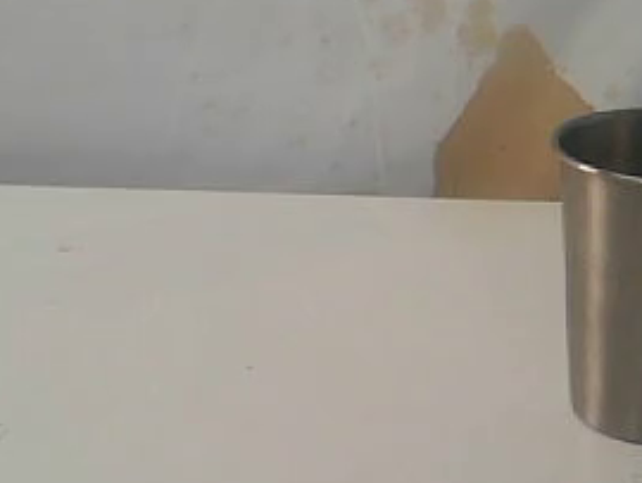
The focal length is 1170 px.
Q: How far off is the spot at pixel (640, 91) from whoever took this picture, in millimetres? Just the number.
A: 719
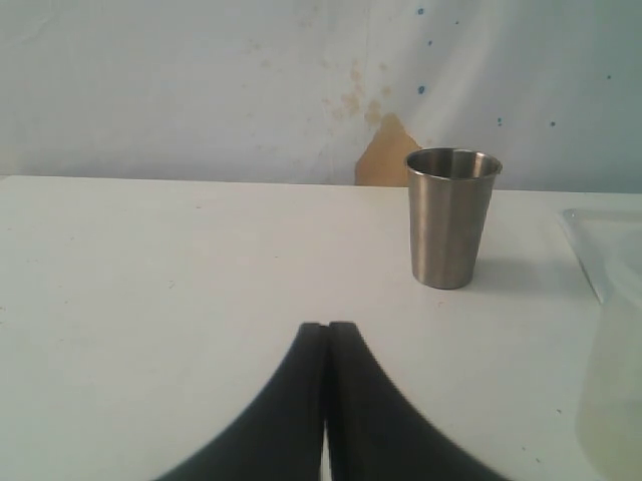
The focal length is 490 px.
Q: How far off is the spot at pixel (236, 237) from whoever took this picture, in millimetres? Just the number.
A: 575
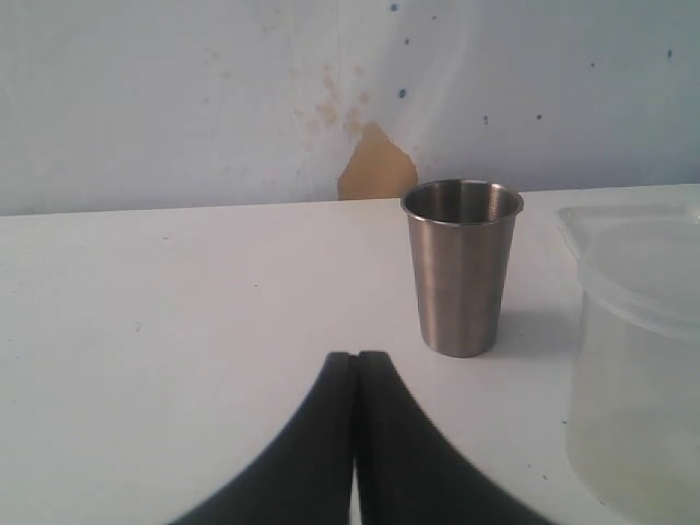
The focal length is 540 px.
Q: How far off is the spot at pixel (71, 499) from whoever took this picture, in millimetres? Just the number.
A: 320
